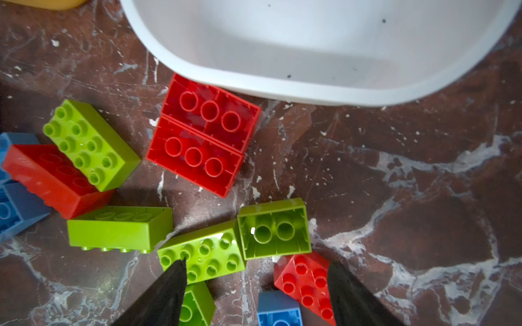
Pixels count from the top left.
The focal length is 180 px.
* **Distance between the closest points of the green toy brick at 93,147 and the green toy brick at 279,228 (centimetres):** 9.1
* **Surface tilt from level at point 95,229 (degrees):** 1
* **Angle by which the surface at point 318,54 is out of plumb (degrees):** 89
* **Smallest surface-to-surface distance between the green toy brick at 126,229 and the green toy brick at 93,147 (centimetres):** 1.6
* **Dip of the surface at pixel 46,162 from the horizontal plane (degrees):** 87
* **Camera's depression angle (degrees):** 83
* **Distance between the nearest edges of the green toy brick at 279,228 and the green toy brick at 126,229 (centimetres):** 6.0
